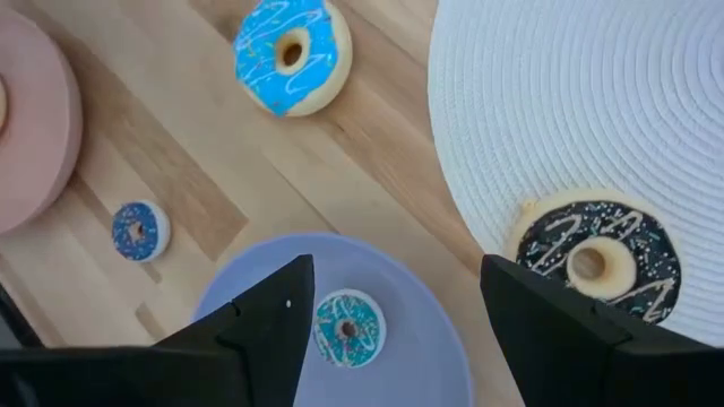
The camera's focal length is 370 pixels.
What is the true 3D distance from the spot at pixel (550, 360) to the spot at pixel (500, 233)? Measure in mm. Leave out the unit. -> 159
Could you estimate how far the spot at pixel (424, 185) is from the camera? Measure in mm. Leave out the unit. -> 241
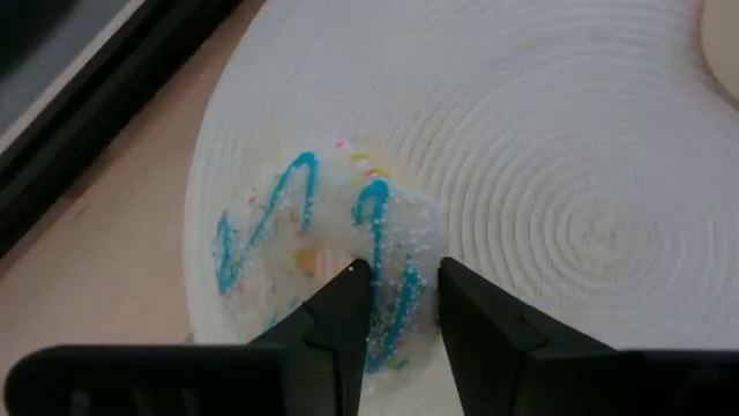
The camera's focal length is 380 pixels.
What is the true 3D distance from the spot at pixel (156, 319) to the spot at pixel (540, 242)? Measure in mm. Leave out the unit. -> 176
Could you estimate how far the spot at pixel (156, 319) is from the camera? Measure in mm. Leave out the unit. -> 171
